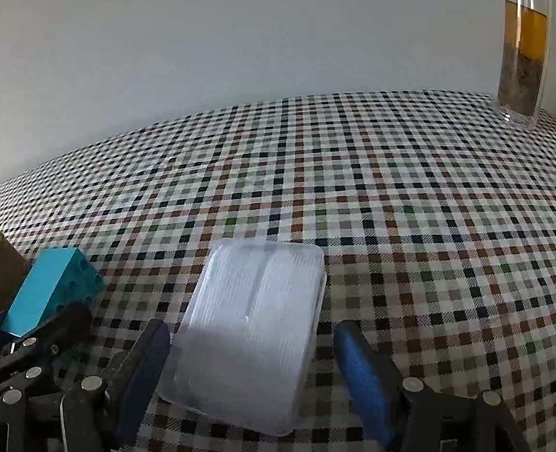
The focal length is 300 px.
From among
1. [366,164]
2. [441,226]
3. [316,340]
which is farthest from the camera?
[366,164]

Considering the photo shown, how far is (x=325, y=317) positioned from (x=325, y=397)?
37mm

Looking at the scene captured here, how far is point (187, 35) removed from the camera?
25.4 cm

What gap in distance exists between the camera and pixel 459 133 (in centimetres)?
22.5

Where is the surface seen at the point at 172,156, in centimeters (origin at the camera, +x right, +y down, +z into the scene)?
(-9.4, -6.5, 25.0)

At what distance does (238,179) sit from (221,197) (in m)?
0.021

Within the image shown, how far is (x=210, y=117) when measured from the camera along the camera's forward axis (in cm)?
29.8

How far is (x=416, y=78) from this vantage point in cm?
28.6

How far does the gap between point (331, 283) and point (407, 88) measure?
0.277 m

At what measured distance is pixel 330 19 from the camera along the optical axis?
0.246 m

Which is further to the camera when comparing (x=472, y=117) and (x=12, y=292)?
(x=472, y=117)

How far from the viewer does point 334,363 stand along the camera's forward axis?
11.2 cm

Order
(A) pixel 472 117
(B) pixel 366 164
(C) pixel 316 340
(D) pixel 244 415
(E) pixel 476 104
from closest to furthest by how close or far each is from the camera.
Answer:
(D) pixel 244 415 → (C) pixel 316 340 → (B) pixel 366 164 → (A) pixel 472 117 → (E) pixel 476 104

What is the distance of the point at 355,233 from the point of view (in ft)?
0.523

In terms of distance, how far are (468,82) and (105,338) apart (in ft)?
1.439

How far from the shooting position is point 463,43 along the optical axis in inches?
9.64

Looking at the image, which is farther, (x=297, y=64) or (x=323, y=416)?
(x=297, y=64)

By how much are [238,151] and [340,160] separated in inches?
3.29

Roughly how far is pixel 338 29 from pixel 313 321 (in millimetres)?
287

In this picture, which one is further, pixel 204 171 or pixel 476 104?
pixel 476 104

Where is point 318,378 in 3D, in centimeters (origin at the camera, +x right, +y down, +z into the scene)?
(1.8, 6.2, 10.8)

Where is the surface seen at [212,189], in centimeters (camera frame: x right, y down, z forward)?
(-4.6, -2.7, 20.5)

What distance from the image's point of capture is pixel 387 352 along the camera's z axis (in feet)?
0.367
